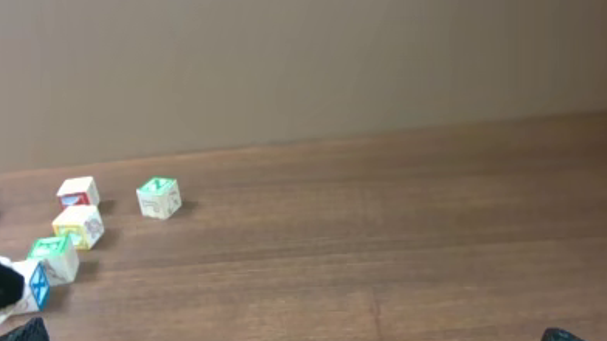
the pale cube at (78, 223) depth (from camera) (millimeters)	446
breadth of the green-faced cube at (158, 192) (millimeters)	39
